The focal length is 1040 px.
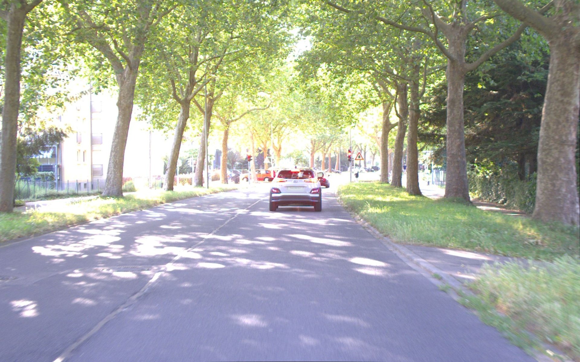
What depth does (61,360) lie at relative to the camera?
8.54 meters

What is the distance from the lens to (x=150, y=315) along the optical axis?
1107 centimetres

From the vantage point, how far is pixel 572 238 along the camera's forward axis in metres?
21.9

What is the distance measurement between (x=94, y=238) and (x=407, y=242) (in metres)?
7.46

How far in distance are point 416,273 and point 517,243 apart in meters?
5.43

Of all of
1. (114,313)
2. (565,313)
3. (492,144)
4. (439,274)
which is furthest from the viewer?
(492,144)

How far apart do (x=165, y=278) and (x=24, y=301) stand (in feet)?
9.44

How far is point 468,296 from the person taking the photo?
12167 millimetres

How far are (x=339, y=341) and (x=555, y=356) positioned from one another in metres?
1.91

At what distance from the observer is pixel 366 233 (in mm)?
26470

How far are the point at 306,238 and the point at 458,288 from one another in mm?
10974

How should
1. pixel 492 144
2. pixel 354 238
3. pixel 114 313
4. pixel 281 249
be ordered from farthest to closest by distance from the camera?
pixel 492 144 → pixel 354 238 → pixel 281 249 → pixel 114 313

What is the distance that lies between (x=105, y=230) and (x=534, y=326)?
60.8 ft

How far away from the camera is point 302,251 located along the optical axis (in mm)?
20102

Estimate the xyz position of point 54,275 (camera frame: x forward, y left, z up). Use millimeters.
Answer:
(15437, 3481, -1457)

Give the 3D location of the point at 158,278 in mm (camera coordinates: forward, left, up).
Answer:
(14946, 1875, -1457)

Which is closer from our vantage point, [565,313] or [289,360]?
[289,360]

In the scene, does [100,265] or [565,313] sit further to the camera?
[100,265]

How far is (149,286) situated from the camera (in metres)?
14.0

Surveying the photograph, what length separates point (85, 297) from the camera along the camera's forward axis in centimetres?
1283

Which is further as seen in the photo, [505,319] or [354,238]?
[354,238]

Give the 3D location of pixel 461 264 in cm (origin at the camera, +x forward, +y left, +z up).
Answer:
(1755, -294, -146)

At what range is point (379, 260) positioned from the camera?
59.8 feet
